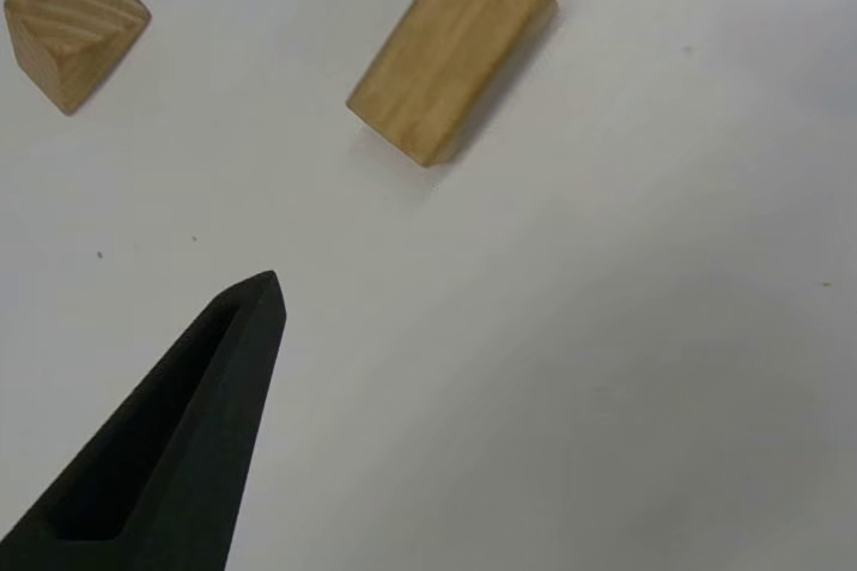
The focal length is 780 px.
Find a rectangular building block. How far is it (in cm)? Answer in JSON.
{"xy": [482, 5], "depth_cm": 20.7}
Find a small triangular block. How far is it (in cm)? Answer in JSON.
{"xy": [78, 17], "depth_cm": 23.9}
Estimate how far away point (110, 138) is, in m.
0.26
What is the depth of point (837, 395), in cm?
24.8
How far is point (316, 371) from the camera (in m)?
0.27
